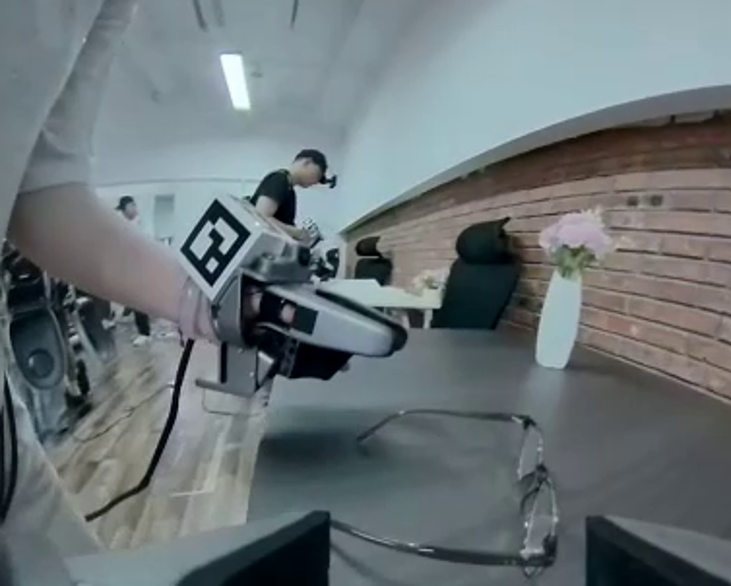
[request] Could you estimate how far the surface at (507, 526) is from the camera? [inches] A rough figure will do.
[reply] 5 inches.
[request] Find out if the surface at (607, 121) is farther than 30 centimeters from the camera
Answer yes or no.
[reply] Yes.
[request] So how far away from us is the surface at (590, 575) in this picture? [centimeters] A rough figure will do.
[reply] 4 centimeters.
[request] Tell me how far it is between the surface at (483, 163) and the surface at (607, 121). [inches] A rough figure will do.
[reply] 25 inches
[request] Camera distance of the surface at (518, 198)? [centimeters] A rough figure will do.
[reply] Looks like 111 centimeters.
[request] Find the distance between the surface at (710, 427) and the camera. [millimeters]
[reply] I'd estimate 210 millimeters.
